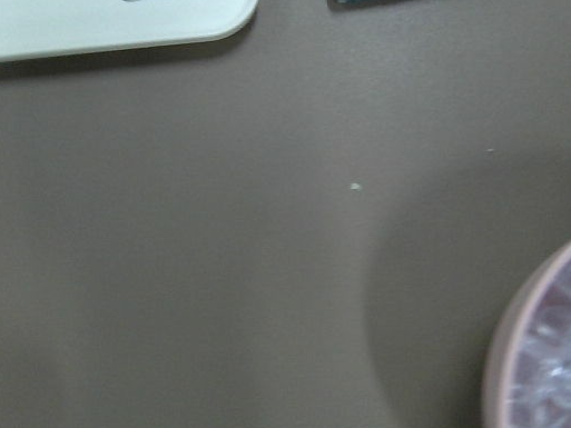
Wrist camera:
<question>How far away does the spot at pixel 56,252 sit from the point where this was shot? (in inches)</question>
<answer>11.9 inches from the camera.</answer>
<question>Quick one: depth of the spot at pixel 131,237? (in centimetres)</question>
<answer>Close to 30.3 centimetres.</answer>
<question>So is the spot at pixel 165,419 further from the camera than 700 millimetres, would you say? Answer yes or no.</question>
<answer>No</answer>
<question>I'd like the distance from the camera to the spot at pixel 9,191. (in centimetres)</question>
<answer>I'd estimate 30.9 centimetres.</answer>
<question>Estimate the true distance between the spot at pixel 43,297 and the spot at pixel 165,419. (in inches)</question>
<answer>Looks like 3.9 inches.</answer>
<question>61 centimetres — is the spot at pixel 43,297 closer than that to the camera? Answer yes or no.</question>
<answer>Yes</answer>
